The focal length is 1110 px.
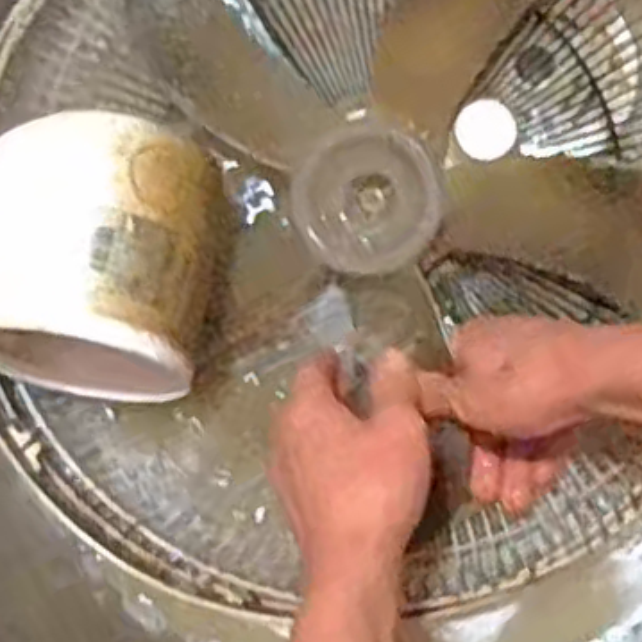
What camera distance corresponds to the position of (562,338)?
1.684ft

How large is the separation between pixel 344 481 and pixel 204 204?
17.3 centimetres

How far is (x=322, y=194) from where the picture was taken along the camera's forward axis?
2.046 feet

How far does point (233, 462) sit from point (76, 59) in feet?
0.832

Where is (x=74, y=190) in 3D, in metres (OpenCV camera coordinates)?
(-0.126, -0.068, 0.586)

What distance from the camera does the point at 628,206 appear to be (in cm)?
58.0

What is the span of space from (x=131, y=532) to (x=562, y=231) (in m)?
0.286

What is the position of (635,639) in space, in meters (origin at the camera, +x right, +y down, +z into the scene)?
(0.175, 0.175, 0.616)

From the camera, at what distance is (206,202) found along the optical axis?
59.1 cm

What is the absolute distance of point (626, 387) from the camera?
0.483 metres

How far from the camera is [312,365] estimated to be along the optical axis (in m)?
0.573

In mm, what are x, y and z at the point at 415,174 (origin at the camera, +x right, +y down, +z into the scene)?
(53, -82, 613)

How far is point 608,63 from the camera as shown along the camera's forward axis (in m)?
0.636

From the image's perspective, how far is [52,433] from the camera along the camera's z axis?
25.28 inches

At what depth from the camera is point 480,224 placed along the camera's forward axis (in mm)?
611

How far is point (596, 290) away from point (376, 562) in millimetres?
210

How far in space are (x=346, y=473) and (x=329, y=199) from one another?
0.178 meters
